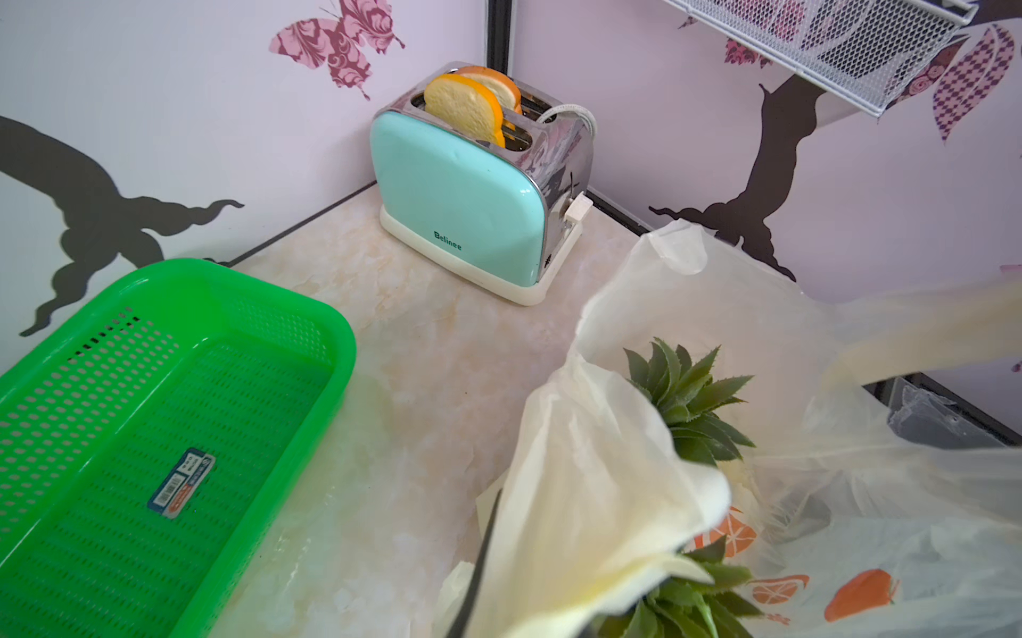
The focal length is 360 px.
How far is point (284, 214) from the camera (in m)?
0.547
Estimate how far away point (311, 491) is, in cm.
36.5
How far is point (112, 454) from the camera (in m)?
0.360
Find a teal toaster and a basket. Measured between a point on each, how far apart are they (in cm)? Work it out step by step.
Teal toaster: pixel (487, 207), depth ≈ 40.2 cm
Basket: pixel (204, 364), depth ≈ 41.6 cm
Gap across the image ≈ 37.3 cm
Depth gap = 41.6 - 40.2 = 1.4 cm
Total distance = √(gap across the image² + depth gap²) = √(37.3² + 1.4²) = 37.3 cm
